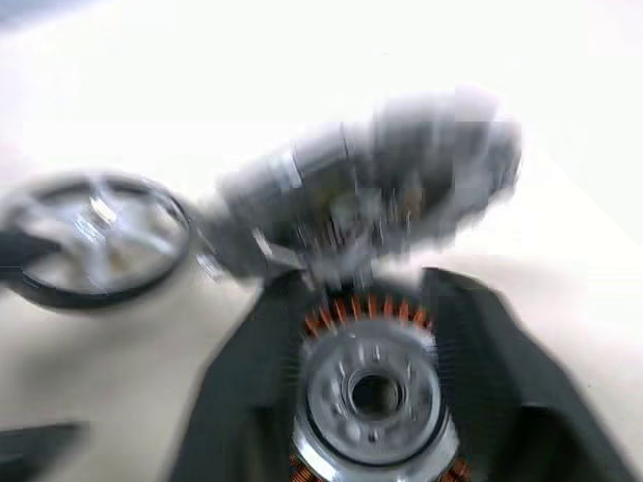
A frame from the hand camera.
Q: How far from the camera would you say the spot at pixel (x=398, y=455) is? Reply in plain English.
A: The camera's distance to the spot at pixel (x=398, y=455) comes out to 118 mm.
Q: Distance of the spot at pixel (x=352, y=382) from the lens? Reply in plain English.
A: The spot at pixel (x=352, y=382) appears at a camera distance of 127 mm.
Q: Of the spot at pixel (x=559, y=391) and the spot at pixel (x=318, y=386), which sits deeper in the scene? Reply in plain English.
A: Of the pair the spot at pixel (x=559, y=391) and the spot at pixel (x=318, y=386), the one farther out is the spot at pixel (x=318, y=386).
Q: Of the spot at pixel (x=212, y=368) and the spot at pixel (x=363, y=378), which sits deeper in the scene? Reply in plain English.
A: Of the pair the spot at pixel (x=212, y=368) and the spot at pixel (x=363, y=378), the one farther out is the spot at pixel (x=363, y=378).
Q: dist the spot at pixel (x=368, y=348) to the spot at pixel (x=318, y=386)? Reply in plain English.
A: The segment joining the spot at pixel (x=368, y=348) and the spot at pixel (x=318, y=386) has a length of 20 mm.
Q: Depth of the spot at pixel (x=368, y=348) from the viewer? Reply in plain English.
A: Measured from the camera, the spot at pixel (x=368, y=348) is 132 mm away.
